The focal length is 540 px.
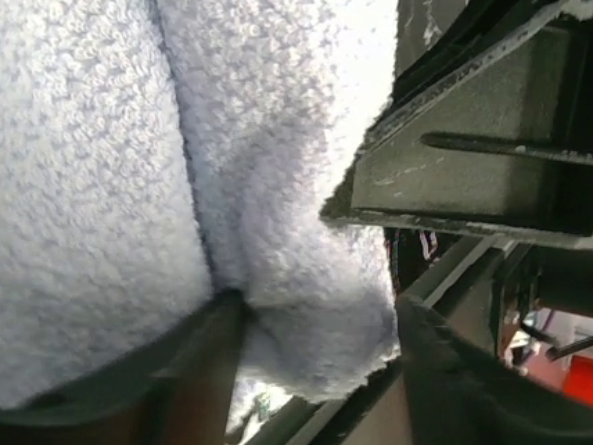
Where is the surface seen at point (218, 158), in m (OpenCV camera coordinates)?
(-0.018, -0.015, 0.126)

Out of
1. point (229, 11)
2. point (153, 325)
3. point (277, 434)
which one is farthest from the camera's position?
point (277, 434)

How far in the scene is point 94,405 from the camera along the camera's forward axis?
0.073 meters

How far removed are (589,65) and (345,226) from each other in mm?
79

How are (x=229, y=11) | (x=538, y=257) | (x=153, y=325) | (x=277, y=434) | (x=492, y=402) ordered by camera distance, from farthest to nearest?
1. (x=538, y=257)
2. (x=277, y=434)
3. (x=153, y=325)
4. (x=229, y=11)
5. (x=492, y=402)

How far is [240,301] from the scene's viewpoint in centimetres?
14.7

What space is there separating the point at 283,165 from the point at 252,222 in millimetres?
15

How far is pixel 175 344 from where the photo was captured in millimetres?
104

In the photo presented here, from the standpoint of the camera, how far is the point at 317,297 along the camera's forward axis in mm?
135

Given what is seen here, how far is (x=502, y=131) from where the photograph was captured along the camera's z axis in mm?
143

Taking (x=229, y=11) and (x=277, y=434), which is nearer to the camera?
(x=229, y=11)

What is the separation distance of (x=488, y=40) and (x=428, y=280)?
0.180 m

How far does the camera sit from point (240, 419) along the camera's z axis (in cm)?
17.8

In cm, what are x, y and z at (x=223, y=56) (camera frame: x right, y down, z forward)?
(-1.5, -3.4, 11.3)

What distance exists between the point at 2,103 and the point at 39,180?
16 mm

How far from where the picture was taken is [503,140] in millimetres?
144

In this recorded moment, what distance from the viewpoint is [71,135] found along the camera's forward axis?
0.364 feet

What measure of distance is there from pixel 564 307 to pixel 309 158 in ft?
1.269

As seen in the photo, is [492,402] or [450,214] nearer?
[492,402]

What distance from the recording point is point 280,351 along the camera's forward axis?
0.146 meters

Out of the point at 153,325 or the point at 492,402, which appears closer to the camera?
the point at 492,402

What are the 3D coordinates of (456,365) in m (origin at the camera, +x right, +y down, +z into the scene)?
(0.028, 0.025, 0.093)

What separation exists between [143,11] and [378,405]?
21.0 cm
